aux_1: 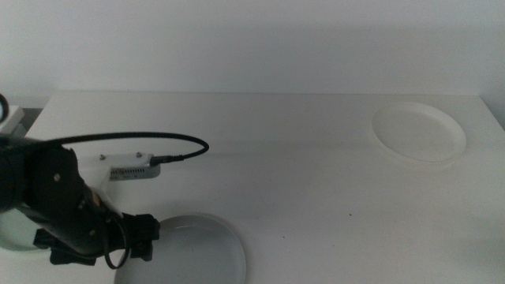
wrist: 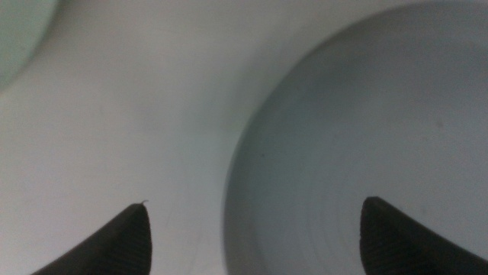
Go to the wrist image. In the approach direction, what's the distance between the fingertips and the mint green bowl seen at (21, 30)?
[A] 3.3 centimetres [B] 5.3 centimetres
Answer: B
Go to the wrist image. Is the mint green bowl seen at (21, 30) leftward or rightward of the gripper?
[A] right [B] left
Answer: B
